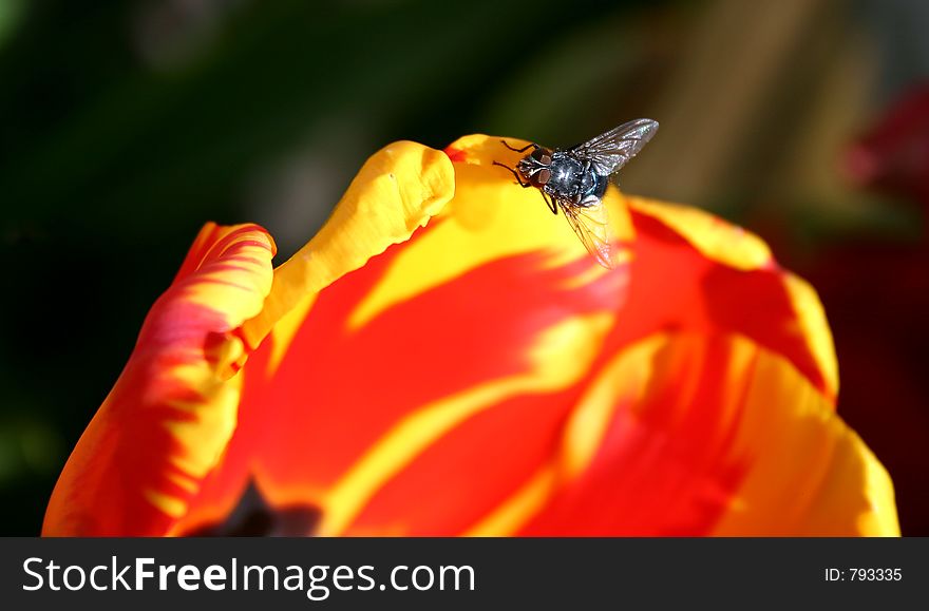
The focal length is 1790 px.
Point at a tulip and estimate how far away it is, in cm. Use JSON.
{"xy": [474, 382], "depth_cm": 14.5}
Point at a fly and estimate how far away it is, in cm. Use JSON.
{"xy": [583, 178], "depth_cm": 15.1}
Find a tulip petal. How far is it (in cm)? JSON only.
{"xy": [423, 364], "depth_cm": 14.1}
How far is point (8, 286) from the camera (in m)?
0.197
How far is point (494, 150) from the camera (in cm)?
13.0
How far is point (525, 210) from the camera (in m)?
0.144
